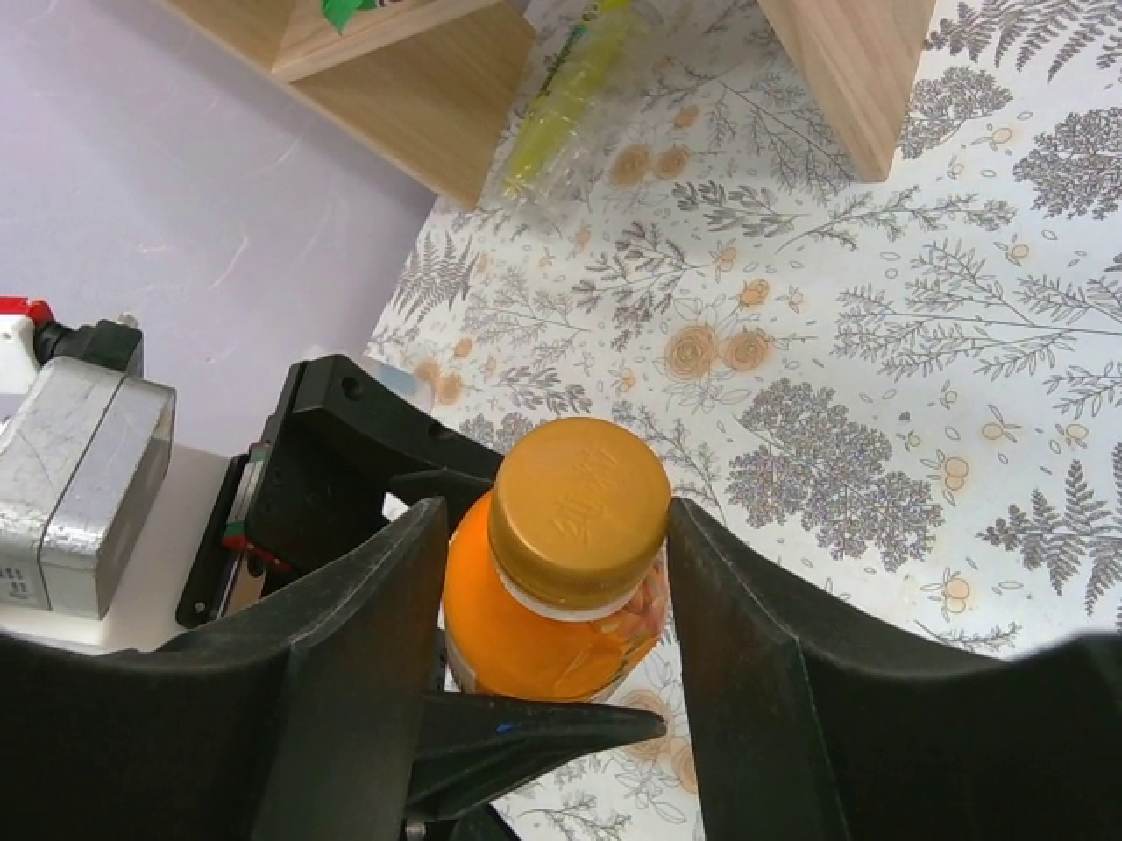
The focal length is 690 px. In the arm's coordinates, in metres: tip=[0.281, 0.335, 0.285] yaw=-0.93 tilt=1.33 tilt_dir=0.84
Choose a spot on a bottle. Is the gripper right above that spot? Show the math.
Bottle: at (554, 579)
Going straight down, the gripper lands at: (555, 516)
Offset right in the picture ≈ 0.003 m
Offset up in the picture ≈ -0.015 m
Picture right, in the arm's axes = (cos(yaw), sin(yaw)) = (cos(-0.93), sin(-0.93)) = (0.598, -0.802)
Picture up, in the arm's axes = (-sin(yaw), cos(yaw)) = (0.802, 0.598)
Move = offset right × picture right + offset up × picture up = 0.003 × (0.598, -0.802) + (-0.015) × (0.802, 0.598) = (-0.010, -0.011) m
Target = tip + move = (0.281, 0.335) + (-0.010, -0.011) = (0.271, 0.324) m
Length of the move = √((-0.010)² + (-0.011)²) = 0.015 m
Lined up (within 0.02 m)? 0.015 < 0.02, so yes
